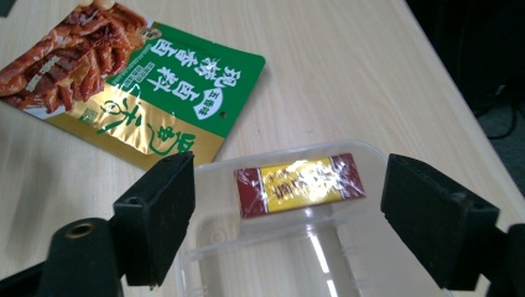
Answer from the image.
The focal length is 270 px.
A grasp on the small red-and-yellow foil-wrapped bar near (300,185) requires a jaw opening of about 2.1cm.
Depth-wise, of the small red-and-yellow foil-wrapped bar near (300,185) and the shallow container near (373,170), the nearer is the small red-and-yellow foil-wrapped bar.
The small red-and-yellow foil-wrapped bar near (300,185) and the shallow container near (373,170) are 8.3cm apart.
